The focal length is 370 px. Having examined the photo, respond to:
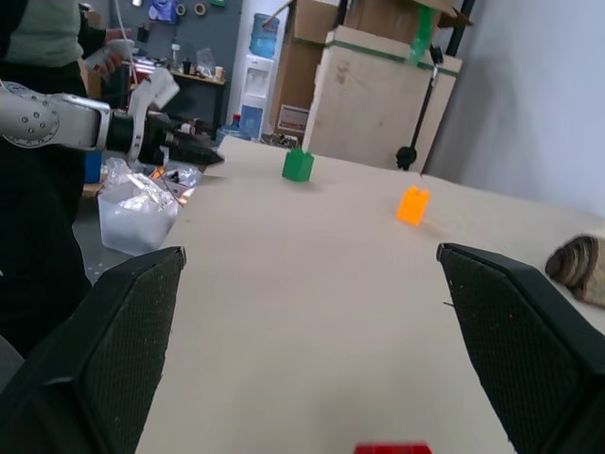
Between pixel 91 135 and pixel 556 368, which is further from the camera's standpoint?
pixel 91 135

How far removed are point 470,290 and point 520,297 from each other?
0.060ft

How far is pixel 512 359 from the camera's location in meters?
0.071

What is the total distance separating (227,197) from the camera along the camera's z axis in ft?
1.435

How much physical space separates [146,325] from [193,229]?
28.4cm

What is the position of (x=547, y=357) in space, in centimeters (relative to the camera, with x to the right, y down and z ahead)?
(4.2, 2.2, 6.2)

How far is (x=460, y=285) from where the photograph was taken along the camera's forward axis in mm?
92

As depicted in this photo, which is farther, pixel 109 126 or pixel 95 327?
pixel 109 126

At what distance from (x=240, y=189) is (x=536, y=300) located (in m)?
0.423

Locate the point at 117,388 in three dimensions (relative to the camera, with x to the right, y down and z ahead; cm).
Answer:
(-3.1, 2.8, 6.3)

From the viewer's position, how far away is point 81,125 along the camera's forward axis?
0.406 metres

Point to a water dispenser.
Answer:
(257, 79)

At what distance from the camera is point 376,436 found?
183 mm

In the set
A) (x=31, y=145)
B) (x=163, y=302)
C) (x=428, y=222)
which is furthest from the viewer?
(x=428, y=222)

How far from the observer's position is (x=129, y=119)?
43.3 cm

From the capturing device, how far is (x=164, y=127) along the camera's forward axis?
0.456 metres

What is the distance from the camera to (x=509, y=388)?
72 mm

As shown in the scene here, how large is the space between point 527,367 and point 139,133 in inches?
17.80

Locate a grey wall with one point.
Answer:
(530, 96)
